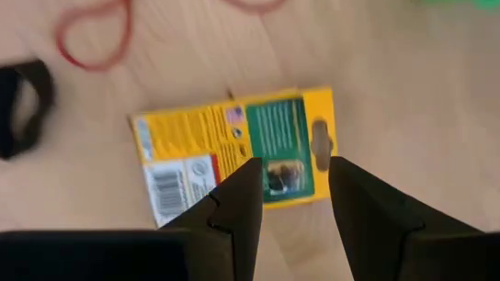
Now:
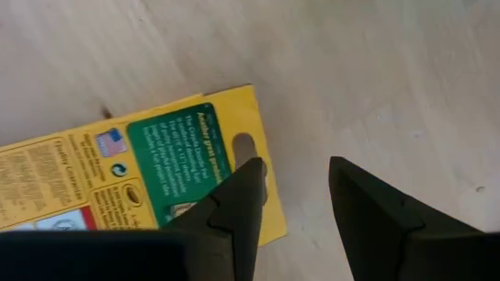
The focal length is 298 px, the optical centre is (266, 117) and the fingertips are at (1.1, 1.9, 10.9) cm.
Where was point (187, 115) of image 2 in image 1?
[285, 103]
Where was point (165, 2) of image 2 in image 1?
[277, 24]
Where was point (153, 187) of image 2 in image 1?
[256, 148]
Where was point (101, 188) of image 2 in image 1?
[224, 144]
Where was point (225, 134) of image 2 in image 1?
[308, 119]
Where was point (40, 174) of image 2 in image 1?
[191, 130]
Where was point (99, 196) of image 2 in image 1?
[223, 148]
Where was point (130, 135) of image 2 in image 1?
[247, 112]
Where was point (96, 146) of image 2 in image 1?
[226, 116]
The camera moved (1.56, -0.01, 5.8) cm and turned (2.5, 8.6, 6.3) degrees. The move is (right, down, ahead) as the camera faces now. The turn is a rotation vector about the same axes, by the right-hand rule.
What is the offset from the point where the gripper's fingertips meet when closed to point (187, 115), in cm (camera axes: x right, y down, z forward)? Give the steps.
In image 1: (285, 103)
Lens distortion: small
With the camera's turn undone = (285, 103) rotated by (-2.5, -8.6, -6.3) degrees = (239, 116)
Parallax in x = 239 - 187 = 52 px
Pixels from centre = 239 - 266 = -27 px
Depth = (focal length × move right - pixels from centre × move ahead) / parallax = (298 × 1.56 - (-27) × 5.8) / 52 = (464.88 - (-156.6)) / 52 = 621.48 / 52 = 12.0 cm
Right of the camera = (x - centre x) × depth / focal length = (187 - 266) × 12.0 / 298 = -3.2 cm
Down from the camera = (y - centre y) × depth / focal length = (115 - 117) × 12.0 / 298 = -0.1 cm
Offset = (right, down, depth) - fingertips = (-3.2, -0.1, 12.0) - (1.1, 1.9, 10.9) = (-4.3, -2.0, 1.1) cm
Between the fingers? no
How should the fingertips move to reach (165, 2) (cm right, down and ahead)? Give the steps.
In image 1: (277, 24)
Lens distortion: small
With the camera's turn undone = (277, 24) rotated by (-2.5, -8.6, -6.3) degrees = (223, 39)
Parallax in x = 223 - 165 = 58 px
Pixels from centre = 223 - 266 = -43 px
Depth = (focal length × move right - pixels from centre × move ahead) / parallax = (298 × 1.56 - (-43) × 5.8) / 58 = (464.88 - (-249.4)) / 58 = 714.28 / 58 = 12.3 cm
Right of the camera = (x - centre x) × depth / focal length = (165 - 266) × 12.3 / 298 = -4.2 cm
Down from the camera = (y - centre y) × depth / focal length = (2 - 117) × 12.3 / 298 = -4.7 cm
Offset = (right, down, depth) - fingertips = (-4.2, -4.7, 12.3) - (1.1, 1.9, 10.9) = (-5.3, -6.6, 1.4) cm
Between the fingers? no
